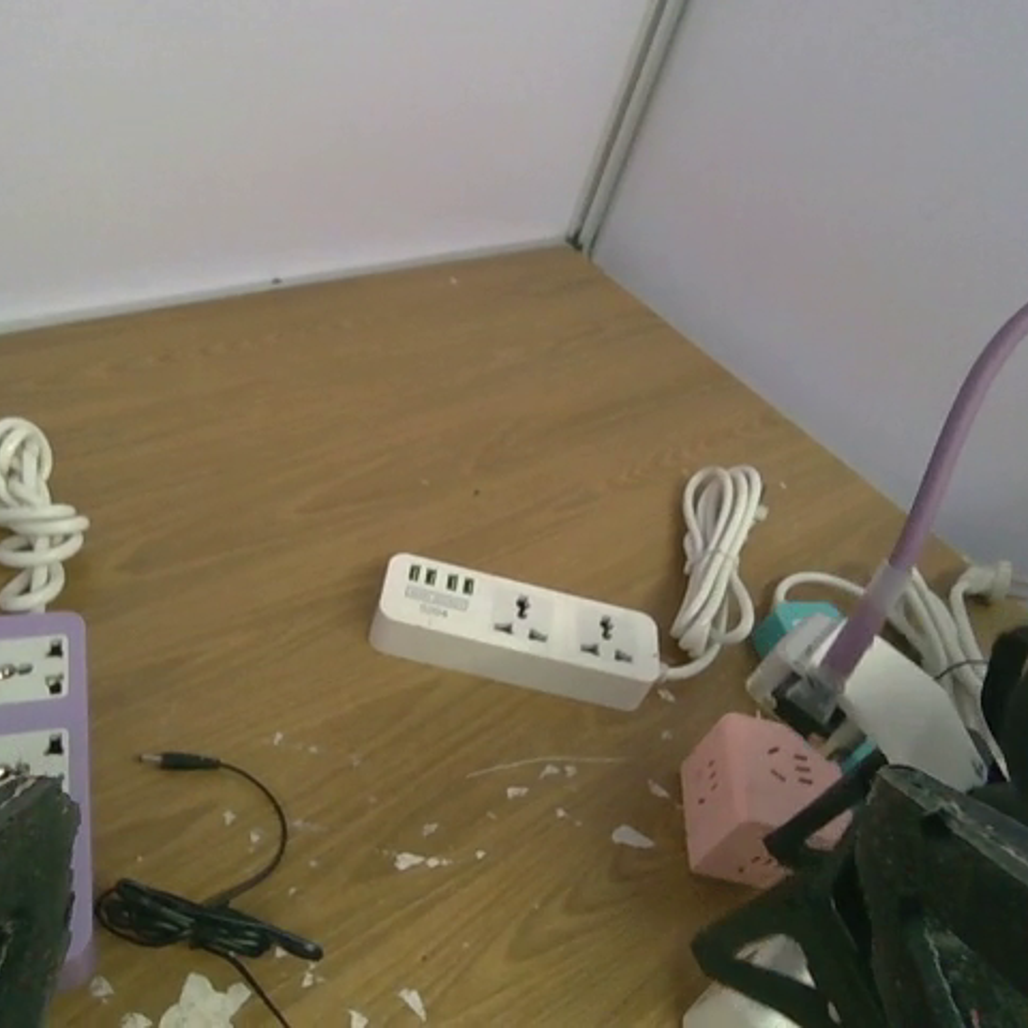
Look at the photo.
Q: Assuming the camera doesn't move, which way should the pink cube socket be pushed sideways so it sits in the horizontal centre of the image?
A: left
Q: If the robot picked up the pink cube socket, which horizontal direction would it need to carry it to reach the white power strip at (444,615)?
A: left
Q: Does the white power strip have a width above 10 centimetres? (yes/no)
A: no
